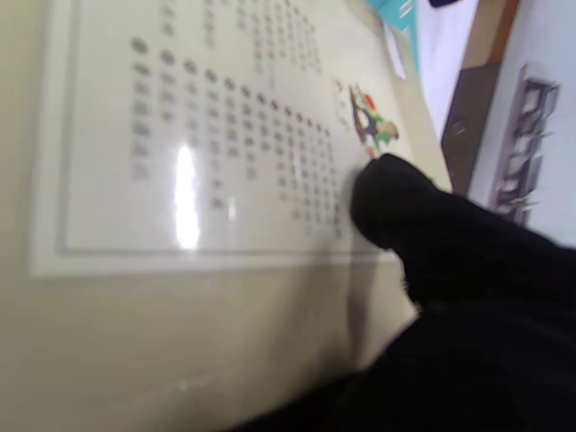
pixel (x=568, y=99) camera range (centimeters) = 54.5
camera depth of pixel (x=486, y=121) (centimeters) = 60.1
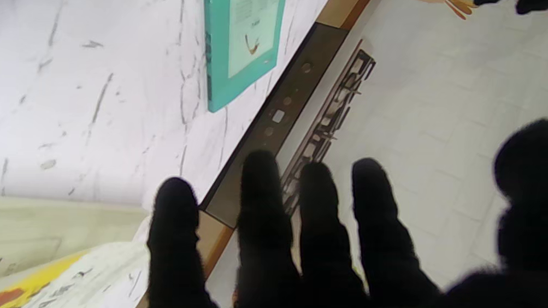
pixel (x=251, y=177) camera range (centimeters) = 11.5
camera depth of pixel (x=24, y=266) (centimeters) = 21.9
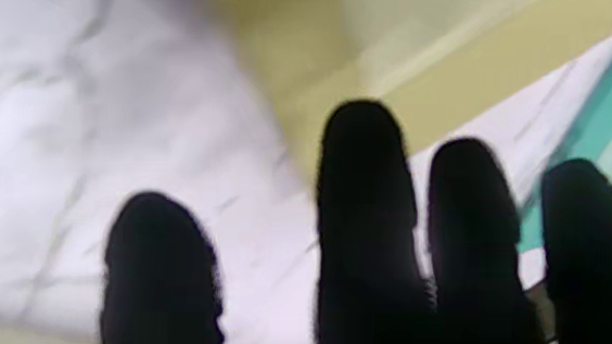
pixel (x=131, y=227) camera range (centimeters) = 10.4
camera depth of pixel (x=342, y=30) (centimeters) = 13.6
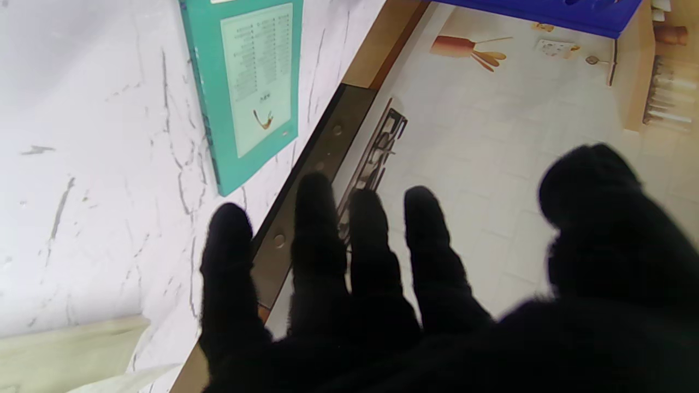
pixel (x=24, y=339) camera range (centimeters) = 17.9
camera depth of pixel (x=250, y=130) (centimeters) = 33.7
